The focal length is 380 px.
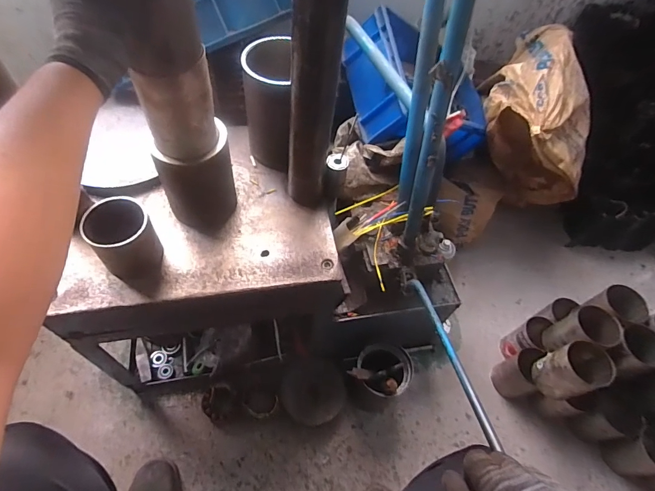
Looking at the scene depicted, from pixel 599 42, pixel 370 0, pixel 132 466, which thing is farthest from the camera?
pixel 599 42

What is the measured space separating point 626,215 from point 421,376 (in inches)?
32.30

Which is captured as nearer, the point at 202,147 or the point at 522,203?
the point at 202,147

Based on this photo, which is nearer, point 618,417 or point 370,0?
point 618,417

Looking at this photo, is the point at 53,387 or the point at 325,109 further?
the point at 53,387

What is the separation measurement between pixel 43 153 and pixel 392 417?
873 mm

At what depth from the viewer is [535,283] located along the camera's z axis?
3.870 ft

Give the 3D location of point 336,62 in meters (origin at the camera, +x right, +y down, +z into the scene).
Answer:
(0.010, -0.234, 0.490)

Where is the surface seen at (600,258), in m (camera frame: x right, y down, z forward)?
(0.854, 0.042, 1.240)

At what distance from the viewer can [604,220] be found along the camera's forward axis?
1.20 m

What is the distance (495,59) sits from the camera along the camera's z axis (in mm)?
1247

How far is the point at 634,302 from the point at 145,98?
1014 mm

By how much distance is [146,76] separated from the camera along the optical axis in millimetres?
420

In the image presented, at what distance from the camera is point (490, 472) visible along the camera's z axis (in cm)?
34.5

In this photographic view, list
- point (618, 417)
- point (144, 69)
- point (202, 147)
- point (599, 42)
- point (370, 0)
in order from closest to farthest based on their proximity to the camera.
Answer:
point (144, 69)
point (202, 147)
point (618, 417)
point (370, 0)
point (599, 42)

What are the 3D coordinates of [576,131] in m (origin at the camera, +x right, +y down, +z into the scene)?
(0.609, -0.281, 0.968)

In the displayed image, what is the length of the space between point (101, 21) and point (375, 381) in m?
0.73

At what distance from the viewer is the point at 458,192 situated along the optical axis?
106.9cm

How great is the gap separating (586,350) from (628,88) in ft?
2.69

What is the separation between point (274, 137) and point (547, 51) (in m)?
0.76

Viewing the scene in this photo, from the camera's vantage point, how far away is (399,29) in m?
0.85

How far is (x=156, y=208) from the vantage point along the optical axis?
25.54 inches

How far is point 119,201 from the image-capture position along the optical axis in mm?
540
